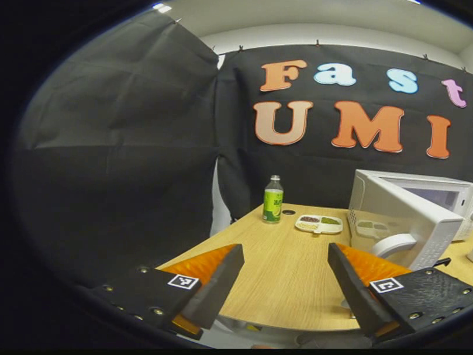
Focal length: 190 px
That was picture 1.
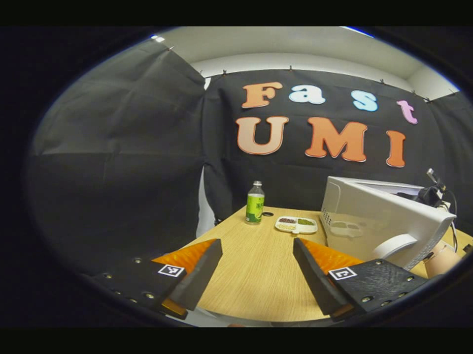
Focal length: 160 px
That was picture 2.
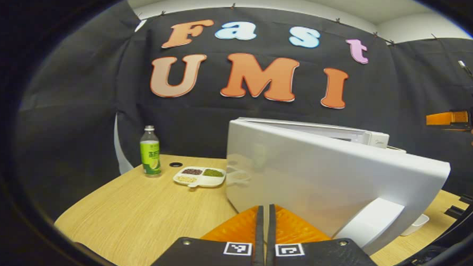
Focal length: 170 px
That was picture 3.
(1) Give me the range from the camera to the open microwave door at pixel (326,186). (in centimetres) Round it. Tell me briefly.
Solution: That's 13 cm.
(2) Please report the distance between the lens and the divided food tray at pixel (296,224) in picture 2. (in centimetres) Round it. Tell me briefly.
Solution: Close to 56 cm.
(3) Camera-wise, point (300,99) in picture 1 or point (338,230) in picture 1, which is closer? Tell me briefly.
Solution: It looks like point (338,230) in picture 1 is nearer.
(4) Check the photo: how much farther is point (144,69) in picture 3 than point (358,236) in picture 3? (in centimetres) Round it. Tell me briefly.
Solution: 78 cm.
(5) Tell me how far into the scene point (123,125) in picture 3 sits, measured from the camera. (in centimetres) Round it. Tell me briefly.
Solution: Approximately 87 cm.
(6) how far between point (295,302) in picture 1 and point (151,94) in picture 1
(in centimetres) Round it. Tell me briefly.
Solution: Roughly 95 cm in a straight line.
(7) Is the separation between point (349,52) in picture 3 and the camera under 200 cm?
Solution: Yes.
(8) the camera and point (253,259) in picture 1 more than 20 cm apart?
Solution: Yes.
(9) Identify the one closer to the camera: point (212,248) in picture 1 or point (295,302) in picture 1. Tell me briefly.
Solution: Point (295,302) in picture 1 is the nearer one.
